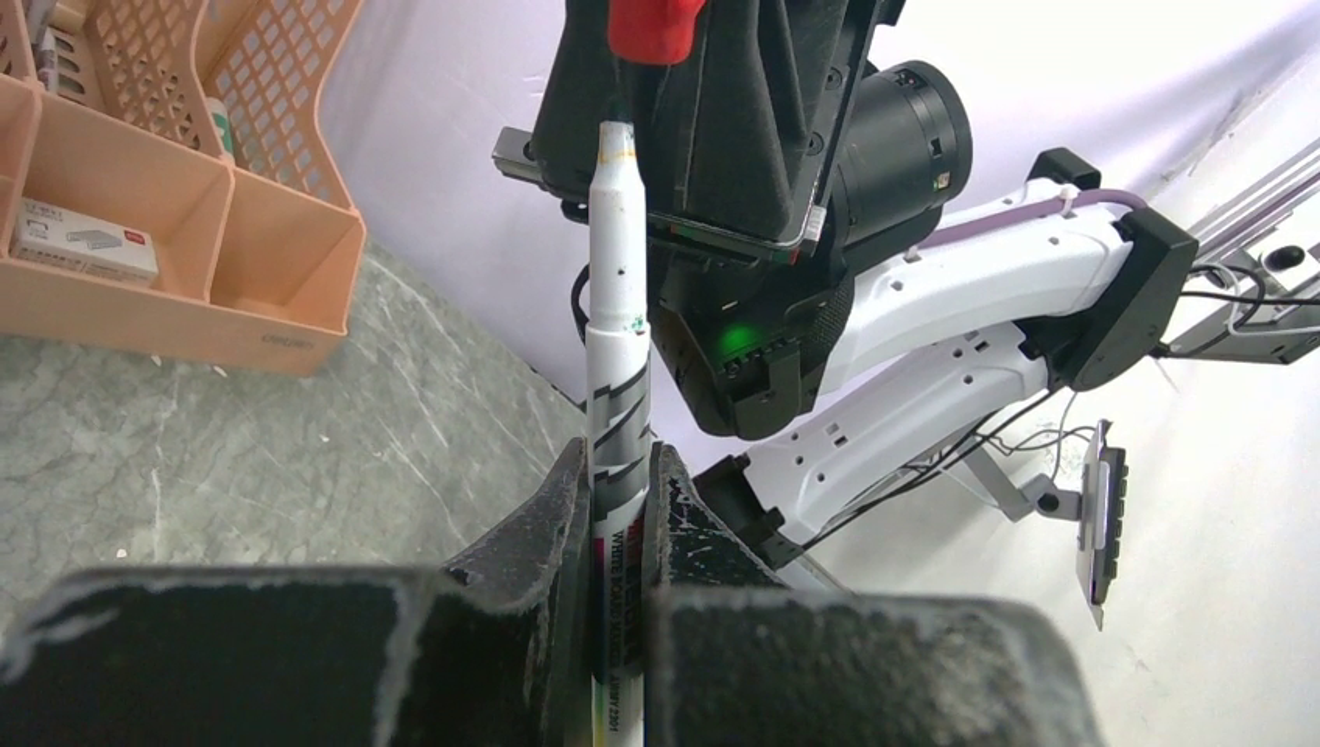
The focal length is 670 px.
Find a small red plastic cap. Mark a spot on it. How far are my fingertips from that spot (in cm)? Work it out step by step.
Where the fingertips would meet: at (630, 456), depth ≈ 14.9 cm
Small red plastic cap: at (643, 45), depth ≈ 8.4 cm
Forward = object depth - fingertip depth = 8.4 - 14.9 = -6.5 cm
Right of the fingertips ≈ 0.4 cm
Down from the fingertips ≈ -5.9 cm
Straight-line distance = sqrt(forward^2 + right^2 + down^2) = sqrt((-6.5)^2 + 0.4^2 + (-5.9)^2) = 8.8 cm
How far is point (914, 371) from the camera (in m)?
0.424
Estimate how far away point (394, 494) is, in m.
0.420
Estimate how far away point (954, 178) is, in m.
0.249
